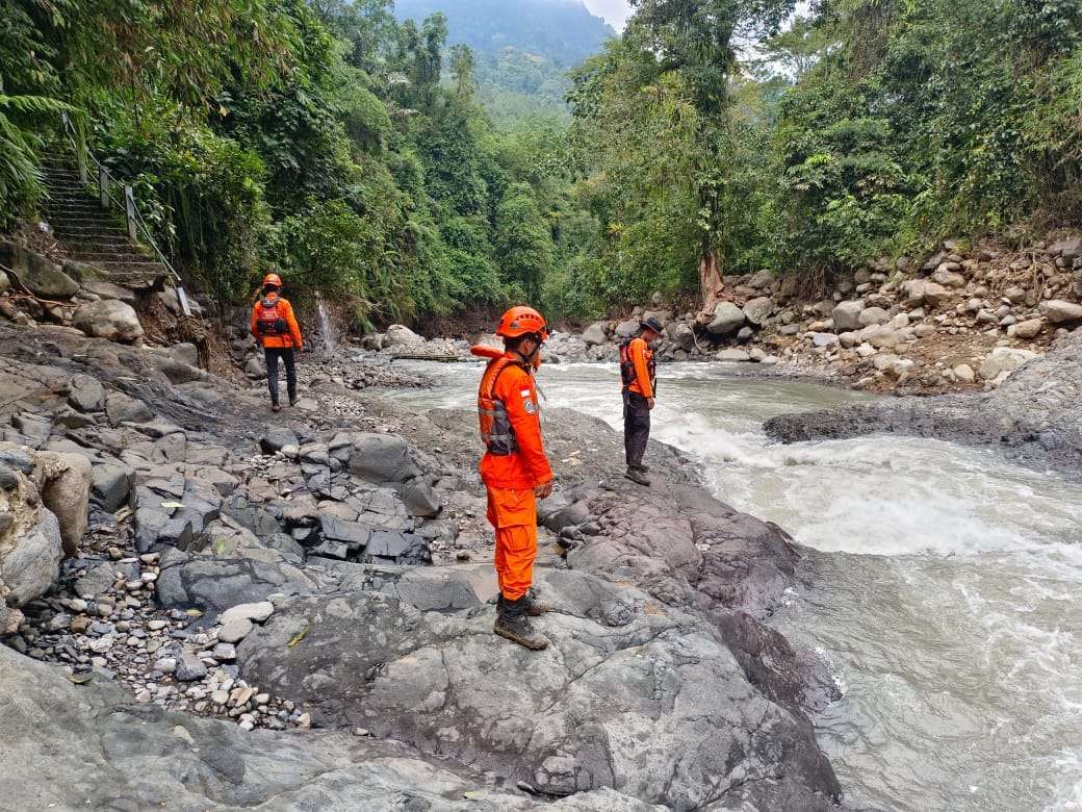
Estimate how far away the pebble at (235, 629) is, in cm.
306.4
